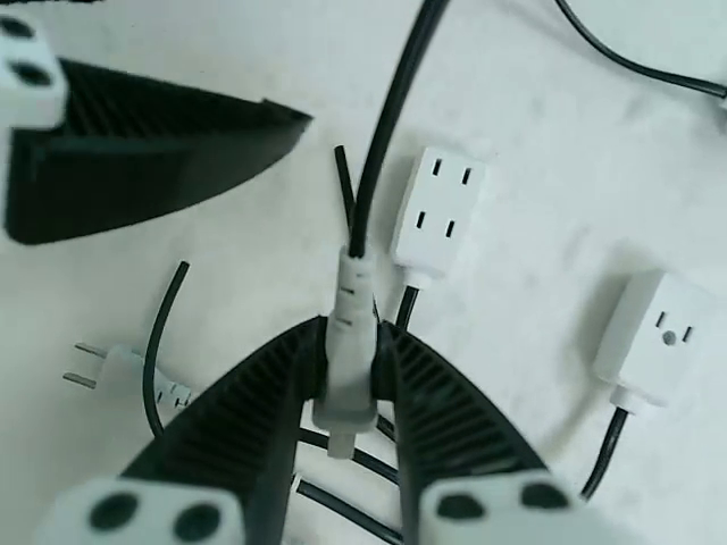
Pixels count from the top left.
the white plug near (x=344, y=385) depth value: 0.123 m
lens-to-loose two-prong plug near (x=108, y=365) distance: 0.217 m
depth at the four-slot outlet socket near (x=436, y=209): 0.204 m
more distant: the spot at (x=222, y=47) or the spot at (x=691, y=326): the spot at (x=222, y=47)
depth reading for the counter near (x=227, y=261): 0.225 m
